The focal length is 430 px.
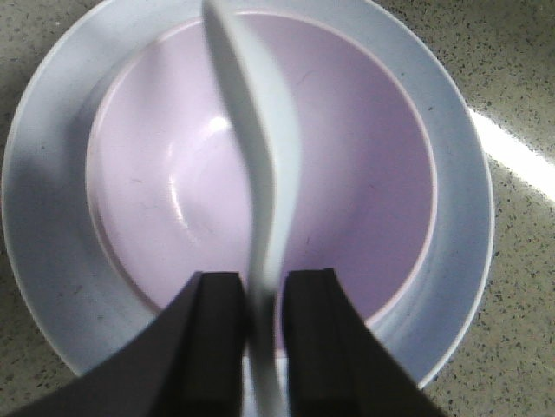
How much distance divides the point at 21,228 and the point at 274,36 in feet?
0.45

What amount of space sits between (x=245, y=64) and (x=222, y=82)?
19mm

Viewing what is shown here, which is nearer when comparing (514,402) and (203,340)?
(203,340)

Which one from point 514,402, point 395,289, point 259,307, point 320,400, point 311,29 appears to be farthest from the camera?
point 514,402

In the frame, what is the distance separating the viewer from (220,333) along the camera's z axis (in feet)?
0.30

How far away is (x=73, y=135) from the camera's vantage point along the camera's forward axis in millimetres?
203

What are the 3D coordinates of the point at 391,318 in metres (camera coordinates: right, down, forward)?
(0.060, 0.063, 0.211)

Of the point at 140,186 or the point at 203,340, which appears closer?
the point at 203,340

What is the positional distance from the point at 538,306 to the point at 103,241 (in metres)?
0.24

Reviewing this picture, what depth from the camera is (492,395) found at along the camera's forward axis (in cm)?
23.1

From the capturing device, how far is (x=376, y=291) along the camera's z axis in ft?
0.55

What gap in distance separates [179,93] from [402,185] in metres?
0.11

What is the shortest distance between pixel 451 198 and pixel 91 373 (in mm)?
199

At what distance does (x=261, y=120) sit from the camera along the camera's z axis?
0.11 m

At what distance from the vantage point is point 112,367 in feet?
0.24

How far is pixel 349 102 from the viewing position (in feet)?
0.66

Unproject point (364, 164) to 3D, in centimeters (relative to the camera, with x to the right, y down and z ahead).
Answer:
(4.5, -1.2, 20.3)

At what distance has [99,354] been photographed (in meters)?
0.18

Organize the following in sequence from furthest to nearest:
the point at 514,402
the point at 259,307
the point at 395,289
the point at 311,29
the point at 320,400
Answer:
1. the point at 514,402
2. the point at 311,29
3. the point at 395,289
4. the point at 259,307
5. the point at 320,400

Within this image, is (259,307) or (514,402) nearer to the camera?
(259,307)

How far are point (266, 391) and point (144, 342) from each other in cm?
3.9

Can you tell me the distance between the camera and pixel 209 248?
20.2 cm

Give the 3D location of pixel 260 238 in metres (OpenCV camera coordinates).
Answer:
(-0.002, 0.012, 0.108)
